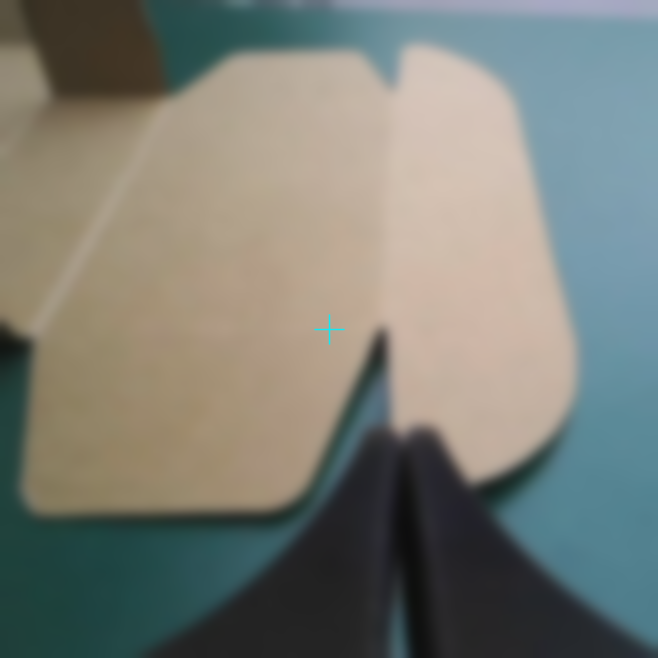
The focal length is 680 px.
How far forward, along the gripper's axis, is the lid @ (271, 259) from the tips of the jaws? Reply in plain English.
Looking down the gripper's axis, the fingertips are behind the lid @ (271, 259) by 27.7 cm.

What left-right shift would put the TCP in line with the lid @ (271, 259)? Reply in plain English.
Measured sideways from the fingers, the position of the lid @ (271, 259) is 7.4 cm left.

